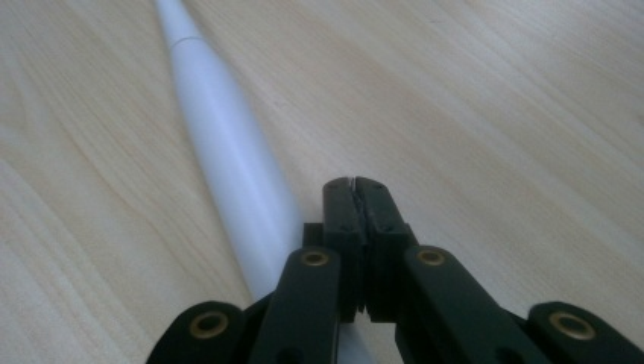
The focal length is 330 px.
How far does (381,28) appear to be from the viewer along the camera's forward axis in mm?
161

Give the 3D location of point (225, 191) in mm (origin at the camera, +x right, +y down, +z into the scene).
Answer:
(-29, 3, 99)

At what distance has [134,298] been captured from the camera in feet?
0.378

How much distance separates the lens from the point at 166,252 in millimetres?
121

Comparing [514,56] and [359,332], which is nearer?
[359,332]

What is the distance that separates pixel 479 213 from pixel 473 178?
0.015 m

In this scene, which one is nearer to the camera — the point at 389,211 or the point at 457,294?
the point at 457,294

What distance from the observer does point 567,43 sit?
164 millimetres

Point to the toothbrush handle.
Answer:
[228, 152]

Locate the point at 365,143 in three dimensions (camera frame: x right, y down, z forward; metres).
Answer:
(0.019, -0.016, 0.140)

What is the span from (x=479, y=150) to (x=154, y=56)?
15.0cm

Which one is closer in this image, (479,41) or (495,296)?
(495,296)

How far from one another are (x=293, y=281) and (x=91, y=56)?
149 millimetres

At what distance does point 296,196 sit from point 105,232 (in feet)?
0.237

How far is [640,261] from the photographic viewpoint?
12.9 cm

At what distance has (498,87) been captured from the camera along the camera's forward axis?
15.3 cm

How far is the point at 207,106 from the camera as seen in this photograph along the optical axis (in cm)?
12.7

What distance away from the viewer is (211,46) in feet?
0.498
